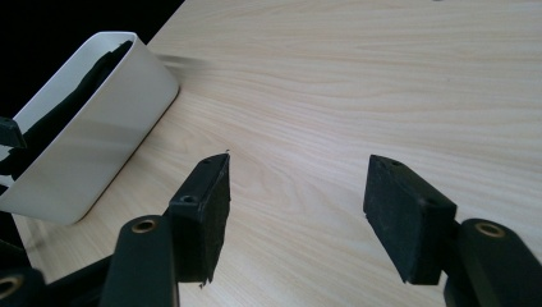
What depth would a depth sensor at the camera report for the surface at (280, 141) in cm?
28.7 cm.

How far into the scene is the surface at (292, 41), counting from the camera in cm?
36.6 cm.

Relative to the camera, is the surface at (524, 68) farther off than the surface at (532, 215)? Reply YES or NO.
YES.

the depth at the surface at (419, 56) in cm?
25.9 cm.

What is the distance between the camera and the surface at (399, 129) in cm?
23.2 cm.

